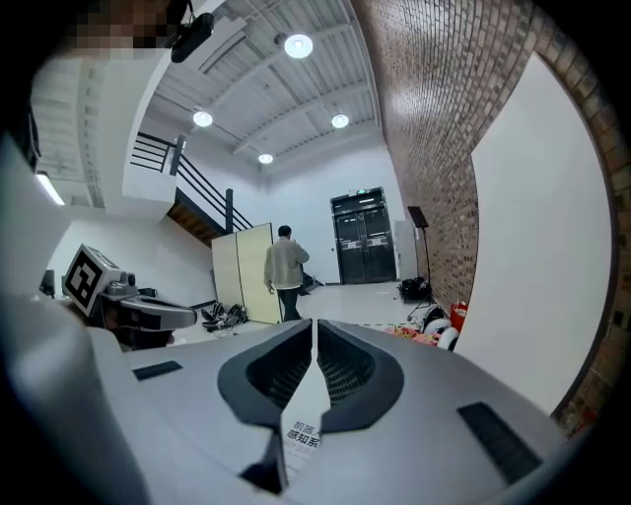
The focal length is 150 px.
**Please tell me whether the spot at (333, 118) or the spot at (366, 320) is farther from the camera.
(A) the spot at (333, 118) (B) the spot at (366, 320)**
(A)

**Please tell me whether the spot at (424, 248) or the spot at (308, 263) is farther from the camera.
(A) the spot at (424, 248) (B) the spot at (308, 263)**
(B)

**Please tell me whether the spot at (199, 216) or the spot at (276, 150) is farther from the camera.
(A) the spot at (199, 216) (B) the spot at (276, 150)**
(B)

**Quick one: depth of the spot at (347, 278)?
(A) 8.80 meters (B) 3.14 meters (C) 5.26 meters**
(C)

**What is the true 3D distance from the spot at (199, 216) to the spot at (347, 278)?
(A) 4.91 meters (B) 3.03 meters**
(A)

